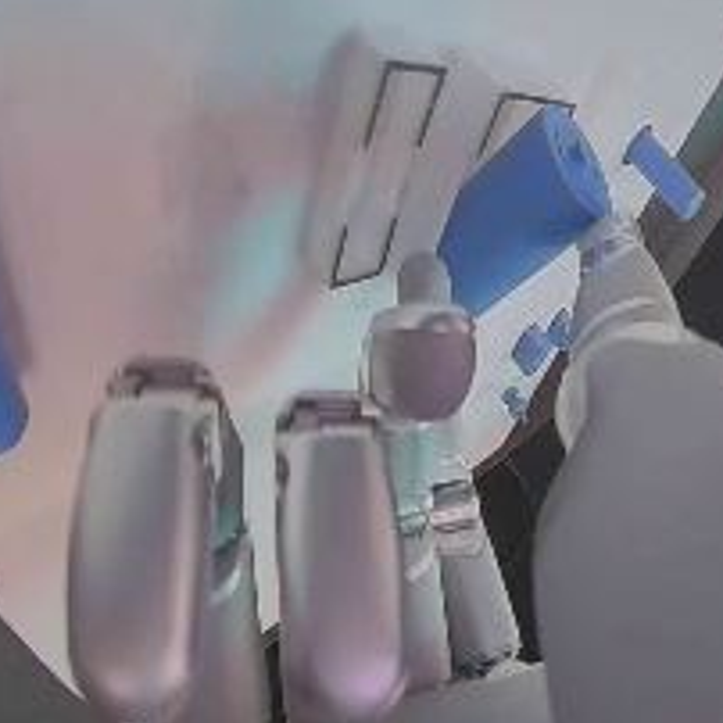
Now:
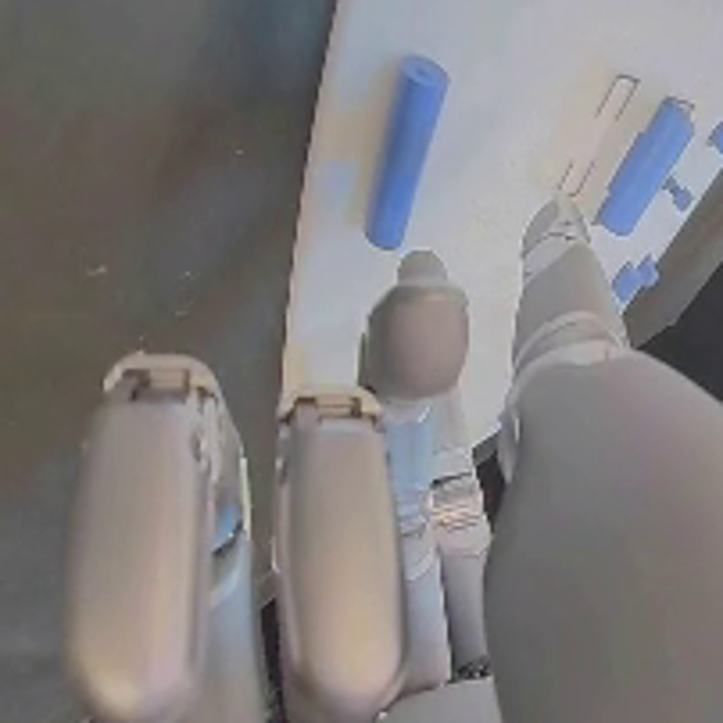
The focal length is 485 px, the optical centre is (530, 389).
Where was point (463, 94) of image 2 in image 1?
[73, 180]
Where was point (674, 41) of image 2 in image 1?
[533, 13]
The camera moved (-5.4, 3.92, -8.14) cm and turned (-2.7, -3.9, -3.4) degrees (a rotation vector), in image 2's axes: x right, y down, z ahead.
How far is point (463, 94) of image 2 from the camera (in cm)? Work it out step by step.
In image 1: (73, 180)
Lens distortion: too large to triangulate
Depth: about 14.6 cm
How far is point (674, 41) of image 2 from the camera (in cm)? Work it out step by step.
In image 1: (533, 13)
Lens distortion: too large to triangulate
Depth: about 20.3 cm
